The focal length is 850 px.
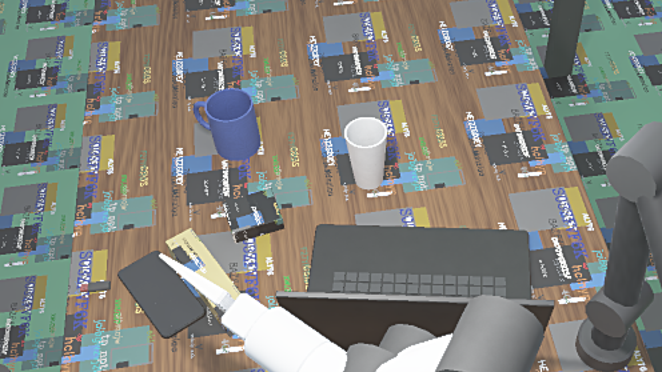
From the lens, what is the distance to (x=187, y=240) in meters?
1.34

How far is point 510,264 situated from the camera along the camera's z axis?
1.29 meters

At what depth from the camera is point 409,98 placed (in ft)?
5.15

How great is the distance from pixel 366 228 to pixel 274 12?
600mm

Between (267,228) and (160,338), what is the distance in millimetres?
241

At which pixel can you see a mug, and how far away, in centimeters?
(231, 134), 144.9 centimeters

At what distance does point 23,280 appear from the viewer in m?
2.31

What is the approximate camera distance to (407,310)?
105.4cm

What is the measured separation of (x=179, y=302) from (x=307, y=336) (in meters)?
0.43

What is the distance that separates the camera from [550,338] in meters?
1.22

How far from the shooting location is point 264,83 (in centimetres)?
162.3

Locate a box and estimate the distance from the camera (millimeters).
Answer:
[252,215], 1380 millimeters

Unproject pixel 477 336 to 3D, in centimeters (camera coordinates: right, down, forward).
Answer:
(14.3, 14.8, 82.1)

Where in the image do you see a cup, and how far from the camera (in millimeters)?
(367, 158), 1361 millimeters

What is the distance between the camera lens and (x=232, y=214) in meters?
1.39

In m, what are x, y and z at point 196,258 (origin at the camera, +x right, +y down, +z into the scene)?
(-0.204, 0.111, 1.317)
